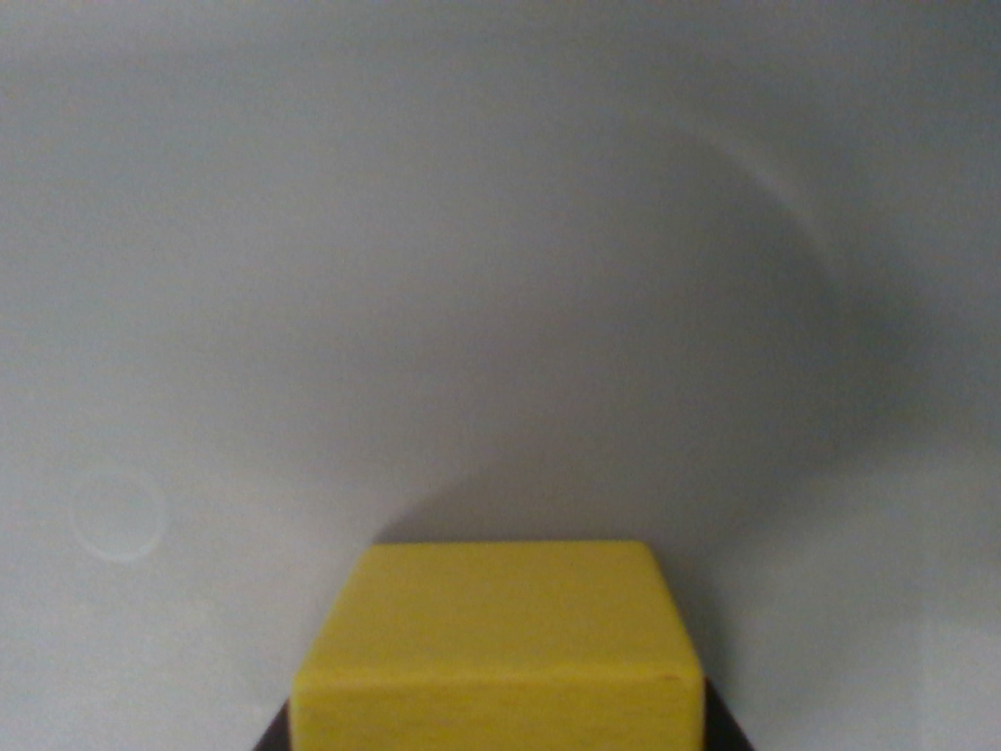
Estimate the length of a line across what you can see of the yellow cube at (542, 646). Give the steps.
Actual size ≈ 4.1 cm
Edges: (313, 646), (690, 646)
Size in the image = 690 - 313 = 377 px
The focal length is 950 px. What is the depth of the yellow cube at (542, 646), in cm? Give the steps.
Depth = focal length · actual size / size in the image = 950 · 4.1 / 377 = 10.3 cm
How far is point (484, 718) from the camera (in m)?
0.10
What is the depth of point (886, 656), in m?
0.14
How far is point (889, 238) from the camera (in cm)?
13.3
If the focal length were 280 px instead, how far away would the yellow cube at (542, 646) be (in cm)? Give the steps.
Depth = focal length · actual size / size in the image = 280 · 4.1 / 377 = 3.0 cm
